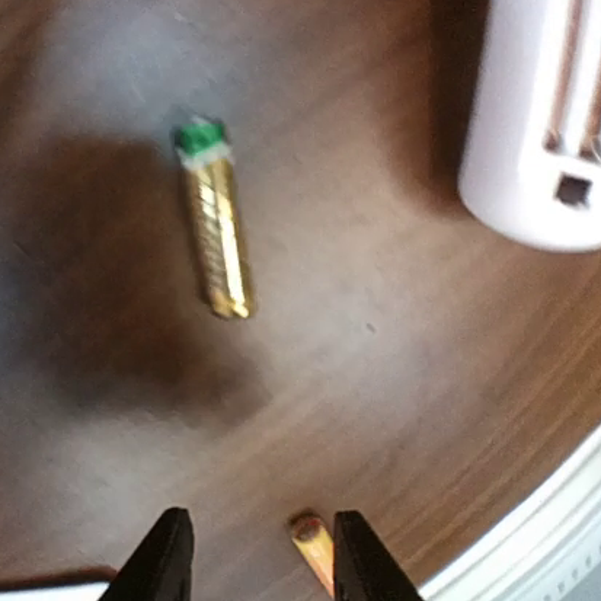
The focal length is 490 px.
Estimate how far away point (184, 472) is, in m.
0.124
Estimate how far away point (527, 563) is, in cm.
18.7
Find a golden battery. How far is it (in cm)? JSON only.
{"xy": [310, 536], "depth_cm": 13.4}
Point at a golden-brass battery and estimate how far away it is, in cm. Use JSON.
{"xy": [204, 150], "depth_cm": 9.6}
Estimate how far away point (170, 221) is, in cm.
10.6
